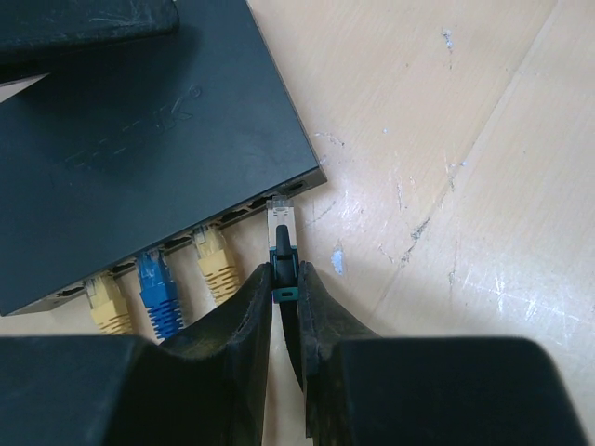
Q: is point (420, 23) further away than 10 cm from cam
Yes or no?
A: yes
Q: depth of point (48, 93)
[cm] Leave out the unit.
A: 17.2
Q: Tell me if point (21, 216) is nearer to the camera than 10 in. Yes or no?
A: yes
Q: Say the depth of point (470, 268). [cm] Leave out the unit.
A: 14.8
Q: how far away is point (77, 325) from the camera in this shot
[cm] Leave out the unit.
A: 18.3
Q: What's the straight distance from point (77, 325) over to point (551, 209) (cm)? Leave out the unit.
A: 22.3
